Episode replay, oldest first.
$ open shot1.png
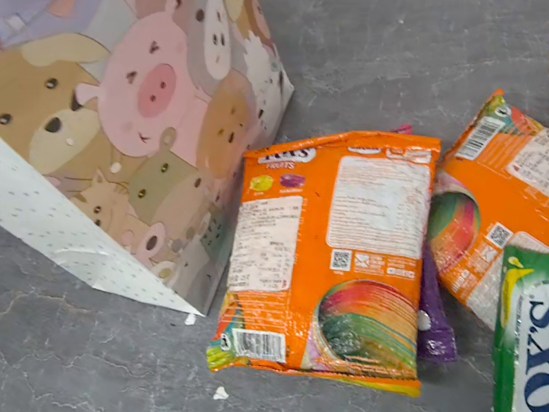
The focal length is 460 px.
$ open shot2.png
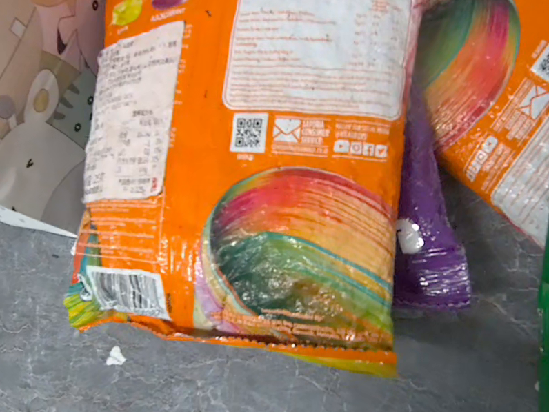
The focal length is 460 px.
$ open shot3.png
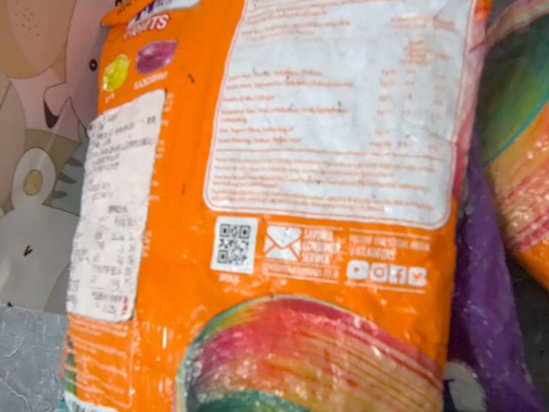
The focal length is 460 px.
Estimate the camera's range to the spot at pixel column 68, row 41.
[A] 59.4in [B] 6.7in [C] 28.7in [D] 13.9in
B
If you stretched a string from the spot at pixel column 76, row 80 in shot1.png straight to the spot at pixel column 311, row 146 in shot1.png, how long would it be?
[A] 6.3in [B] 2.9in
A
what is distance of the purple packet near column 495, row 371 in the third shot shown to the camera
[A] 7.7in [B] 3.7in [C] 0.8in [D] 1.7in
B
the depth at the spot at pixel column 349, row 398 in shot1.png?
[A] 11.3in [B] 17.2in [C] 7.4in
A
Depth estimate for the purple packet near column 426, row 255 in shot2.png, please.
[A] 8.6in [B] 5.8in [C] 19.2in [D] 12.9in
B
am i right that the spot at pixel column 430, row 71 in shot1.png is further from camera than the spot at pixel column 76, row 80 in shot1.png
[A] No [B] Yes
B
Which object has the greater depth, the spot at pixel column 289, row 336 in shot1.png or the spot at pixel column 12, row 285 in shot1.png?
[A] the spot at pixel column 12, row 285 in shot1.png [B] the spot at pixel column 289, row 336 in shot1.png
A
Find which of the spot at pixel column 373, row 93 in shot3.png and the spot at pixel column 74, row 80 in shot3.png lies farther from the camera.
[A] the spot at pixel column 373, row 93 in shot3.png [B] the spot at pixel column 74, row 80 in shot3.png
B
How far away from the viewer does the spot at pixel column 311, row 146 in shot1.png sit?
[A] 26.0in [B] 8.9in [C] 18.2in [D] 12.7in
D
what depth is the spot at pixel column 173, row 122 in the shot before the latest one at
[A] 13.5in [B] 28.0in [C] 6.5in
C
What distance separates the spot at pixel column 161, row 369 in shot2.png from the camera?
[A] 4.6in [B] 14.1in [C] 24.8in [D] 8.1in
D
